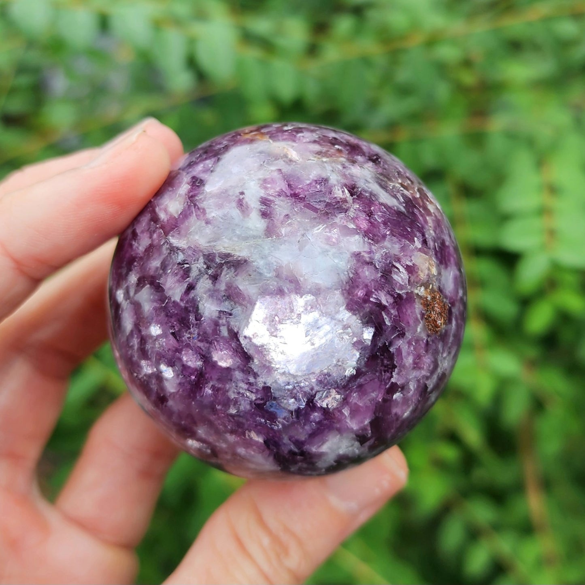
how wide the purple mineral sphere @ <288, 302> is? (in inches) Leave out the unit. 2.6
